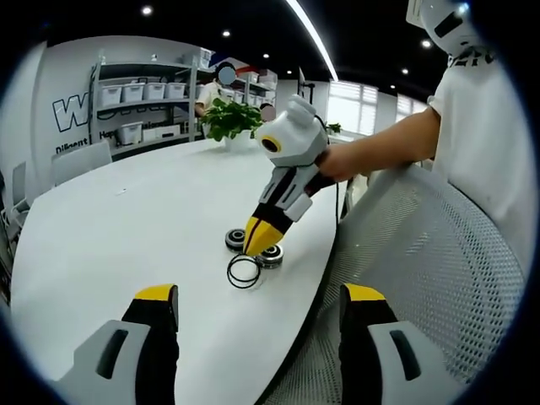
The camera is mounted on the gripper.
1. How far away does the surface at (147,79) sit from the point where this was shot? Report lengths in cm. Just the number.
172.3
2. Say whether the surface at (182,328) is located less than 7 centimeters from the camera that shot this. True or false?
False.
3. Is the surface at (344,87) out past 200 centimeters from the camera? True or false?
True.
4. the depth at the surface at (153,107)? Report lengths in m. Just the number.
2.054
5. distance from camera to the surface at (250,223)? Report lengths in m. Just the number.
0.234
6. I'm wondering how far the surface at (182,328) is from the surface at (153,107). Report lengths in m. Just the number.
3.016
